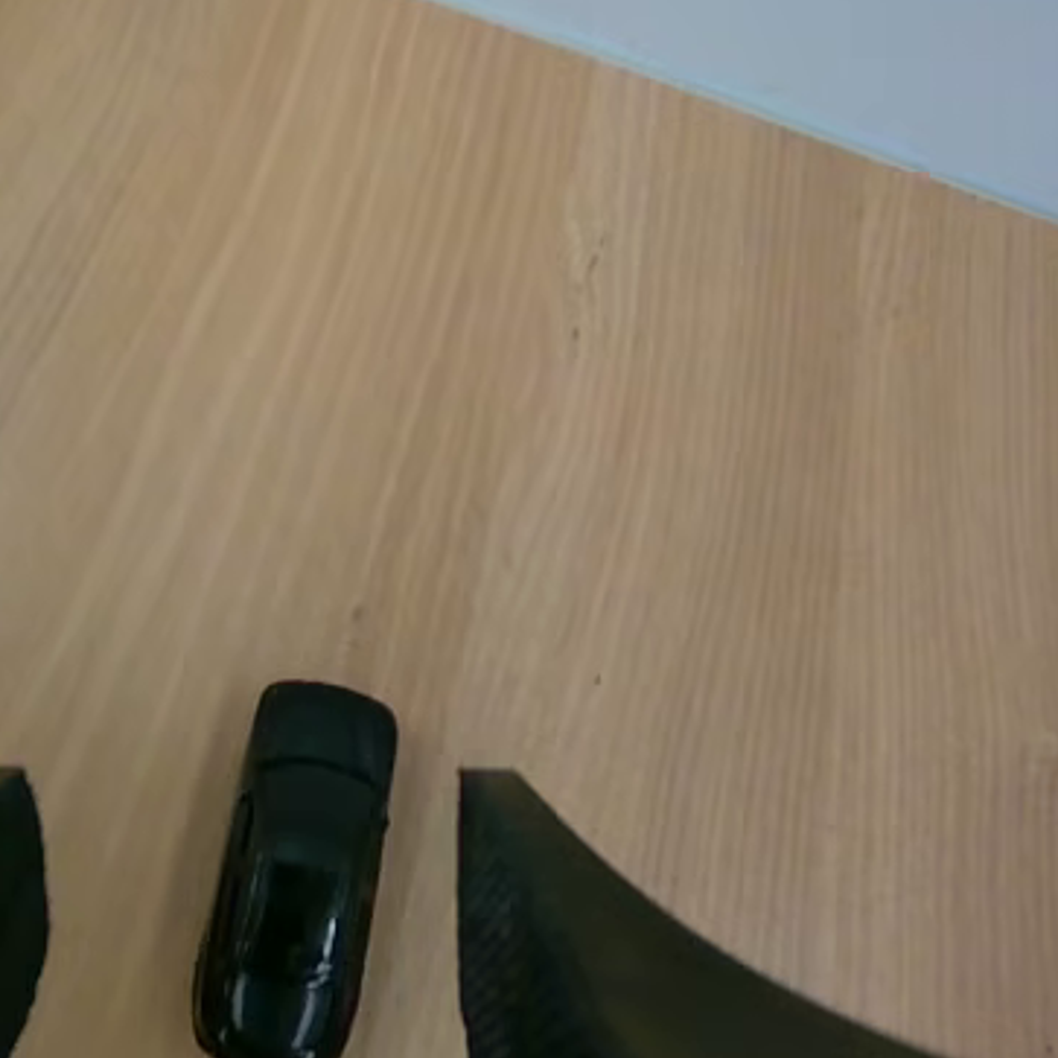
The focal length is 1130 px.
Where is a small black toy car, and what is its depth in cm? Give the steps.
Location: (292, 881)
Edge pixels: (223, 864), (375, 894)
Size in the image = √((375 - 223)² + (894 - 864)²) = 155 px
Actual size ≈ 2.6 cm
Depth = focal length · actual size / size in the image = 1130 · 2.6 / 155 = 19.0 cm
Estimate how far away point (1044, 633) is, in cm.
26.5
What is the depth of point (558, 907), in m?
0.091
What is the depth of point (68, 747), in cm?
21.1
